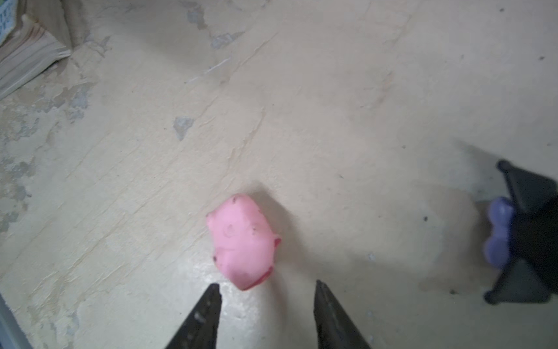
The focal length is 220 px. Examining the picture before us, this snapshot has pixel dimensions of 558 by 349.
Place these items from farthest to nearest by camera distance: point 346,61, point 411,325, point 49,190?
point 49,190, point 346,61, point 411,325

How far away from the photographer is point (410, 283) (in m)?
0.115

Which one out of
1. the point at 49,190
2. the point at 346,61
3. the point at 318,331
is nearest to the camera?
the point at 318,331

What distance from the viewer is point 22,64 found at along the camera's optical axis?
0.187 m

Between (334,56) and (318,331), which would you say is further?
(334,56)

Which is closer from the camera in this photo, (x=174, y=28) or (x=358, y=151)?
(x=358, y=151)

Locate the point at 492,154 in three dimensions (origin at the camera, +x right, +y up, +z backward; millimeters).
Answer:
(111, 10, -121)

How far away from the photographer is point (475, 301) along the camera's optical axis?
0.358ft

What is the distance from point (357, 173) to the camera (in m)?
0.130

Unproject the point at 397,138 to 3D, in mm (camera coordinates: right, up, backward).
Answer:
(68, 20, -131)

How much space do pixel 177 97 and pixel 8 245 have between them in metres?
0.176

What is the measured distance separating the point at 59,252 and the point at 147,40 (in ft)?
0.563

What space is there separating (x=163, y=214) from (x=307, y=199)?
9.7 centimetres

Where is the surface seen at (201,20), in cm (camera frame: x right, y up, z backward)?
(-6.4, 11.8, -17.7)

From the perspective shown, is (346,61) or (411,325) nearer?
(411,325)

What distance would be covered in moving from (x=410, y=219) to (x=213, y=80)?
0.153m

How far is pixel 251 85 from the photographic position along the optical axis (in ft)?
0.510

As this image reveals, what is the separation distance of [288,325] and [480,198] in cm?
11.7

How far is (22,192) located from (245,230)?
0.212 meters

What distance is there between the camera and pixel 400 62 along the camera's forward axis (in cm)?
14.0

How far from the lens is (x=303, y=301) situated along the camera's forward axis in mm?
121

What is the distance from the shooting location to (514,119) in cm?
12.3

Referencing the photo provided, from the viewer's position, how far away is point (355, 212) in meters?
0.126
